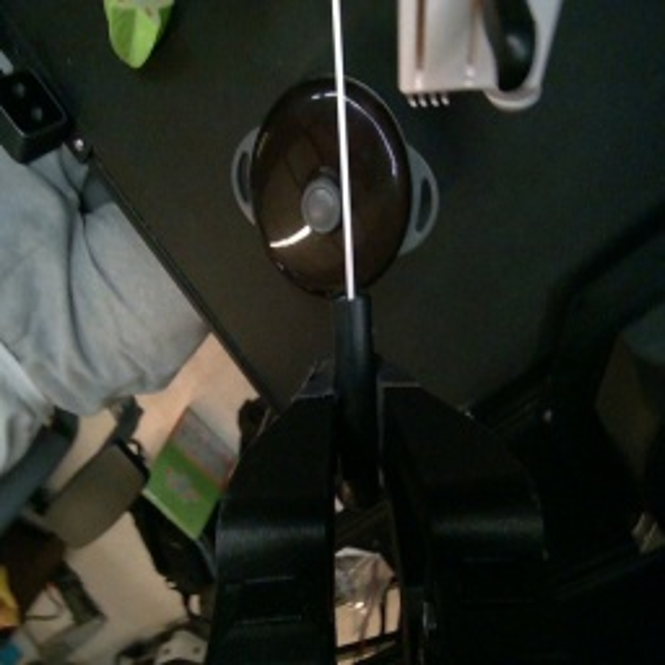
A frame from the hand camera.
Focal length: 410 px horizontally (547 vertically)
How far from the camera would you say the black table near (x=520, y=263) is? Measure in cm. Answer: Looks like 33.2 cm.
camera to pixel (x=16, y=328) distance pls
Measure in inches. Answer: 23.2 in from the camera.
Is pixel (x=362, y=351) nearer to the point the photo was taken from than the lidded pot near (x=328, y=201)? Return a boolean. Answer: True
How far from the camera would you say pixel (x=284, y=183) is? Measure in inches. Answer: It's 11.0 in away.
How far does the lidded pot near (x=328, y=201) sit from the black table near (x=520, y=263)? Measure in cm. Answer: About 17.3 cm, straight-line.
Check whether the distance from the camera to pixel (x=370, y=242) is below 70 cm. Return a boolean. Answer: True
